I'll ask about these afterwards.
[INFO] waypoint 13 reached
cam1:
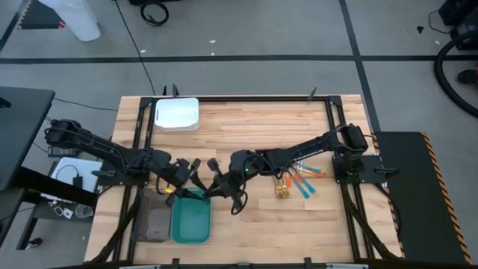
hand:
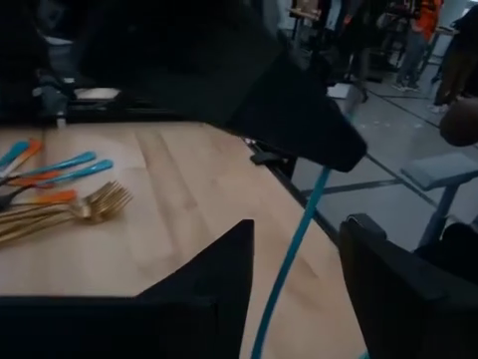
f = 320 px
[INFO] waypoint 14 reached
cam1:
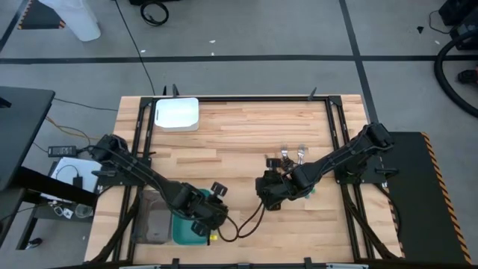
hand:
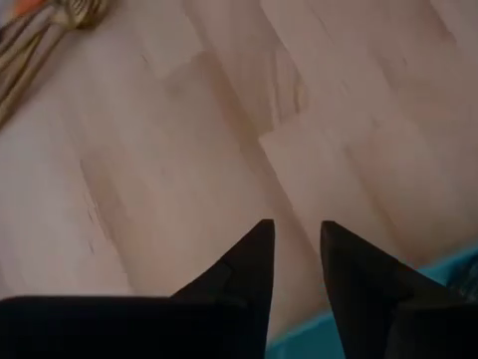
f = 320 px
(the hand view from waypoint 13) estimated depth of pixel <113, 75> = 9.3 cm
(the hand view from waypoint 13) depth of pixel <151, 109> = 65.7 cm
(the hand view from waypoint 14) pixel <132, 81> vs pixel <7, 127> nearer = Pixel <132, 81>
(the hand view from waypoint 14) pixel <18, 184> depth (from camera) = 29.5 cm
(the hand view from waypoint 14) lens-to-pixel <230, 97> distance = 23.3 cm
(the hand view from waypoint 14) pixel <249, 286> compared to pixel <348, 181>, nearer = Pixel <249, 286>
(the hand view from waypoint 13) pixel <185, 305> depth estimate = 4.2 cm
